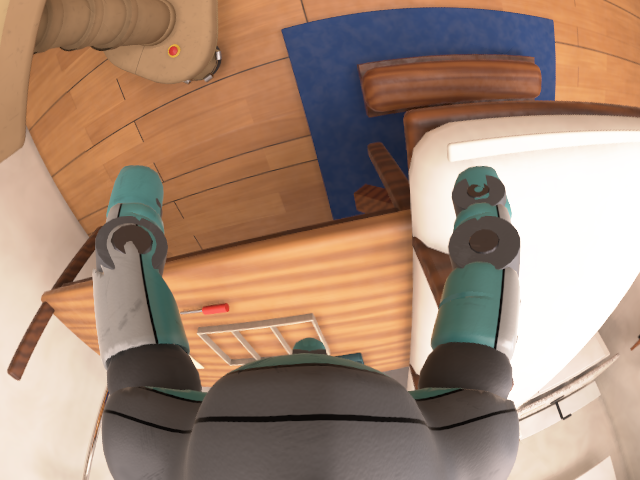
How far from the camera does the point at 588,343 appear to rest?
1.737 m

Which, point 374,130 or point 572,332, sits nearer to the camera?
point 572,332

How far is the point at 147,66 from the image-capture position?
2.238 feet

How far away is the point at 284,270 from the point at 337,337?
0.265m

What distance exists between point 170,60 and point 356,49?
697 mm

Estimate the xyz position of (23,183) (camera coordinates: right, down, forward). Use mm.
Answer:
(-1726, -329, 897)

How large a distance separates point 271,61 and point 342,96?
0.328 m

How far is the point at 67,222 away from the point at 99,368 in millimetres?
972

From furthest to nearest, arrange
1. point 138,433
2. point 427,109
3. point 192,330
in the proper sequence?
point 192,330 → point 427,109 → point 138,433

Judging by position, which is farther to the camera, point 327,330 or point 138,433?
point 327,330

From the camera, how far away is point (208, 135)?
1116 mm

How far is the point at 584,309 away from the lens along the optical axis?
0.542m

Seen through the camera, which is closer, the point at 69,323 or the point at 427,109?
the point at 427,109

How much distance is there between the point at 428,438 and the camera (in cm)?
3.0

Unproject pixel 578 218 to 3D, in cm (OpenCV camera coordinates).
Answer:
(45.2, -3.8, 32.8)

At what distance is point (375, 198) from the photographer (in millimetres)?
1086

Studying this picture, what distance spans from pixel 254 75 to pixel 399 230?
92.7cm

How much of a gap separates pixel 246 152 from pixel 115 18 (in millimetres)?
844

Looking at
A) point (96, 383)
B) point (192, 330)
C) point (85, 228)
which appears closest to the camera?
point (192, 330)

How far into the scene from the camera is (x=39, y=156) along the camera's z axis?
1.012 meters

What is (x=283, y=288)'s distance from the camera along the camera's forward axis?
53.3 centimetres

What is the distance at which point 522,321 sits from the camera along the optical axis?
20.28 inches

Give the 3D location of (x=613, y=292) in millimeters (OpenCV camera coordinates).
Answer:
(964, 172, 517)
